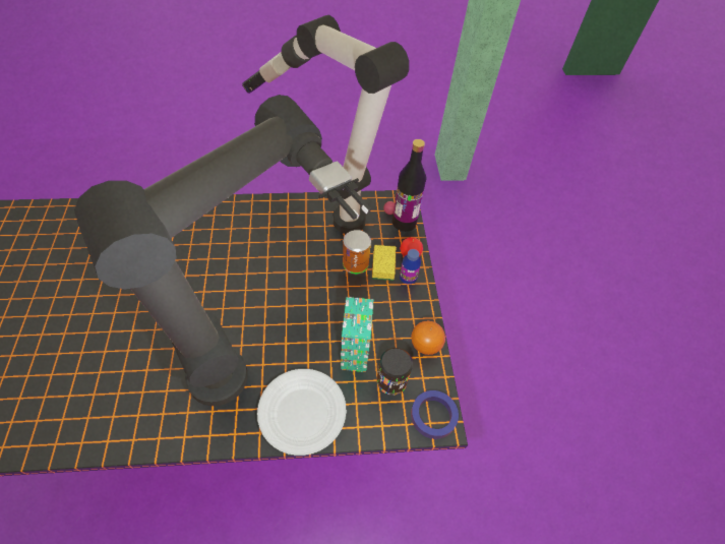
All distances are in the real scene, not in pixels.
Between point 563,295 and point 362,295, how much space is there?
1420 millimetres

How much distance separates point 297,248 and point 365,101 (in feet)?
1.651

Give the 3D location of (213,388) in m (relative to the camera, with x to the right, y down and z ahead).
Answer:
(-0.344, 0.269, 1.091)

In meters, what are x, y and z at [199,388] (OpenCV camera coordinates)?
(-0.374, 0.269, 1.089)

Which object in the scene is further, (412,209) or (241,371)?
(412,209)

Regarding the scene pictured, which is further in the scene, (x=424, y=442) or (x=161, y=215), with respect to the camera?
(x=424, y=442)

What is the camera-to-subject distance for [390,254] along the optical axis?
1344mm

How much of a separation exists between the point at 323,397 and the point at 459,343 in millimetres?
1157

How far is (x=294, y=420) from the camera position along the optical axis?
1089 millimetres

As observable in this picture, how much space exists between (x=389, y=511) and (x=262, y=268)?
103.9 cm

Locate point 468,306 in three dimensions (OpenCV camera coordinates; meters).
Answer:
(0.501, 0.164, 2.270)

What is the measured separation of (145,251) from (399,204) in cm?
83.9

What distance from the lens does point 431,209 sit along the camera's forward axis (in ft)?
8.615

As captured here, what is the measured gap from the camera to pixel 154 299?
0.763m

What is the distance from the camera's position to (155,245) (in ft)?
2.149

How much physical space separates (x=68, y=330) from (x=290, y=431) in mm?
633

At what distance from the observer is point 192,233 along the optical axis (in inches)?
55.19

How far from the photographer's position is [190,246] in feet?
4.504

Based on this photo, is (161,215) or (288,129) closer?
(161,215)

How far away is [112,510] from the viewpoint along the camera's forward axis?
1686 millimetres

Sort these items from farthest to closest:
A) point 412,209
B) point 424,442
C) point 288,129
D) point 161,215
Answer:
point 412,209 > point 424,442 > point 288,129 > point 161,215

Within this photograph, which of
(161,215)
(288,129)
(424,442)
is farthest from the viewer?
(424,442)

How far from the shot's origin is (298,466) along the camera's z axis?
180.9 cm
